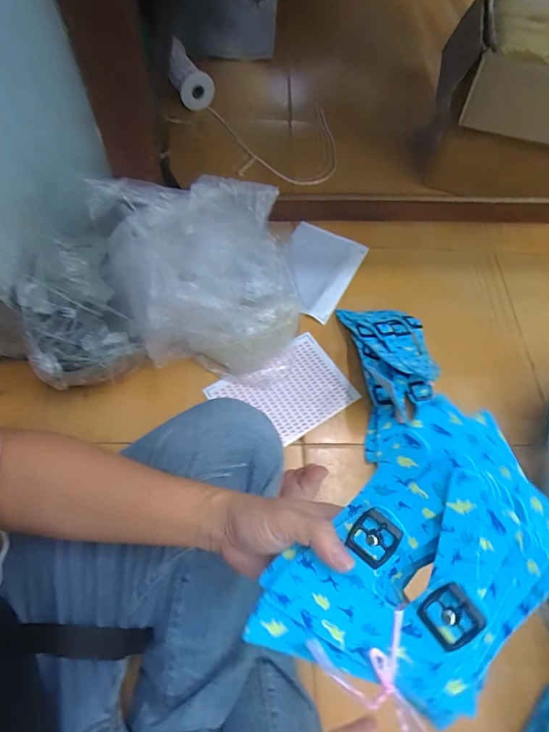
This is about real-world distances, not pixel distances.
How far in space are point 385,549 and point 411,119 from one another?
4.341 feet

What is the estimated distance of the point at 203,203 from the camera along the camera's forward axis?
1.670ft

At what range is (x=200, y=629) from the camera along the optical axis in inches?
15.93

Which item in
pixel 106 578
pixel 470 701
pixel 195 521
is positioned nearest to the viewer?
pixel 470 701

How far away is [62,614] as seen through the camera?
0.365m

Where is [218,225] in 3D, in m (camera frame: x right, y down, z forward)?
(-0.074, -0.184, 0.536)

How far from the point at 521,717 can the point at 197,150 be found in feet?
3.665

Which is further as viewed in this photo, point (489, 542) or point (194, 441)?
point (194, 441)

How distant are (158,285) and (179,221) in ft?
0.281

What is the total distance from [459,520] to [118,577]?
30.3 cm

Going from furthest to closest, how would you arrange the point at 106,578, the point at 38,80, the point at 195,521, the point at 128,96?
1. the point at 128,96
2. the point at 38,80
3. the point at 106,578
4. the point at 195,521

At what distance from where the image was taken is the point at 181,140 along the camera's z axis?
3.035 feet

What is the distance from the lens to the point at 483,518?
258 millimetres

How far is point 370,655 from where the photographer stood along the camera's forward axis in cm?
25.2

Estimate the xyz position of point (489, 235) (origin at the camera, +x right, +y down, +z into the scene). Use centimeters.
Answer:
(45.0, -27.3, 86.2)

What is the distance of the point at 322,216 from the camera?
613 mm

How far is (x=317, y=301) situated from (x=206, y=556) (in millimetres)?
473

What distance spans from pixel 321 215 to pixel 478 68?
1.277 feet

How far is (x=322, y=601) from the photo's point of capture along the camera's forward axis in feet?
0.895

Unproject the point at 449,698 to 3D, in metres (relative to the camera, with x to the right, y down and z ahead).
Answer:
(0.102, 0.194, 0.238)

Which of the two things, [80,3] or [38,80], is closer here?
[80,3]

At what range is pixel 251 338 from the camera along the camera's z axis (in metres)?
0.633

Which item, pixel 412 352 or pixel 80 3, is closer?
pixel 80 3
